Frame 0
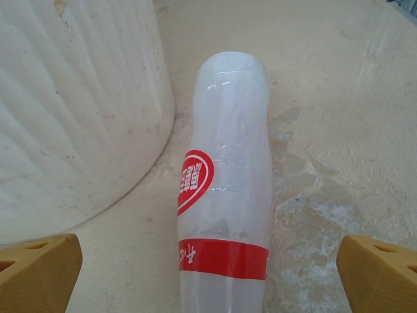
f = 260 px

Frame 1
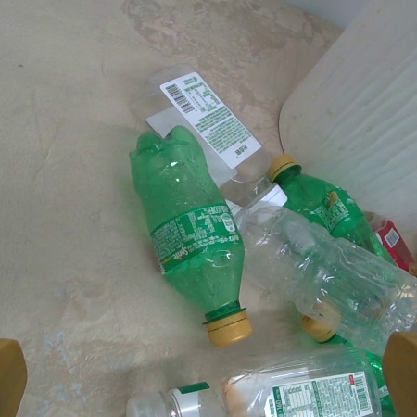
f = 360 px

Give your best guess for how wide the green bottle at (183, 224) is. 0.059 meters.
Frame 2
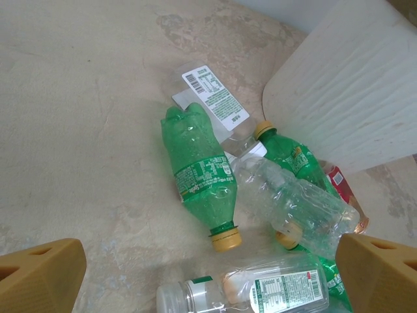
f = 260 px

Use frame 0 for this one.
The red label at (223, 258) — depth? 0.113 meters.
